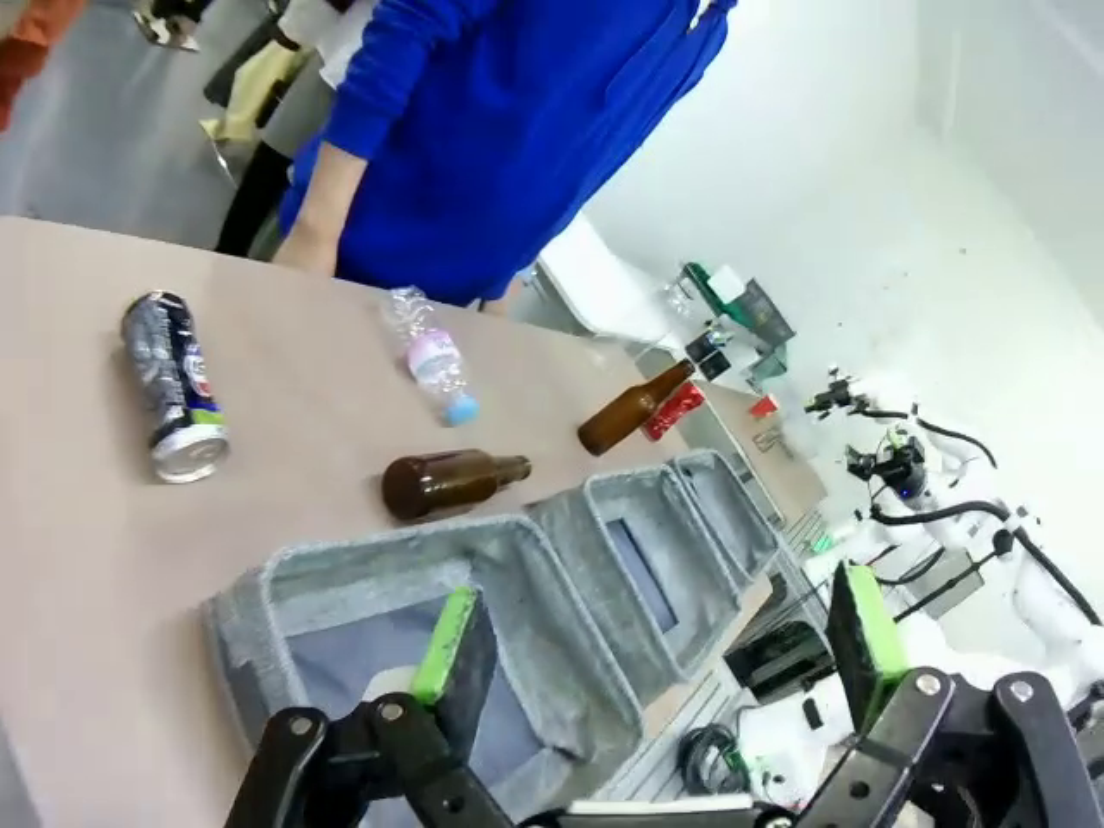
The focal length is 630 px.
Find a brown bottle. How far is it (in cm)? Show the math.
Position in the image: (642, 401)
Endpoints: (583, 445), (692, 364)
Size in pixels = sqrt((692 - 583)^2 + (445 - 364)^2) = 136 px
True size ≈ 19.3 cm
Depth = focal length * true size / size in pixels = 630 * 19.3 / 136 = 89.4 cm
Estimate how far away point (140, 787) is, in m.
0.24
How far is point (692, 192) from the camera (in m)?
2.62
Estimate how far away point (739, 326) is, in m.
2.34
